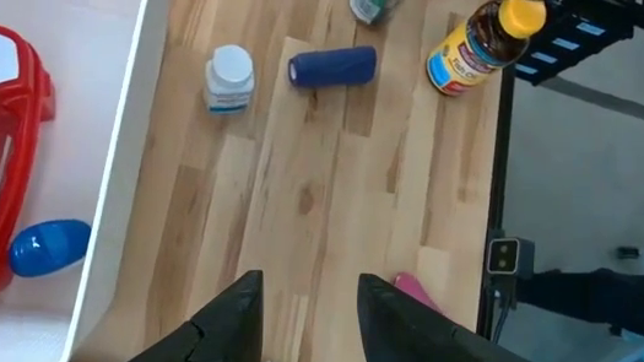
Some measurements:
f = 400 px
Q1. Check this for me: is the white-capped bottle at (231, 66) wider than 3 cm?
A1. yes

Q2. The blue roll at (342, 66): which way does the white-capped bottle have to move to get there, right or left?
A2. right

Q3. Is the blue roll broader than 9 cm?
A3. no

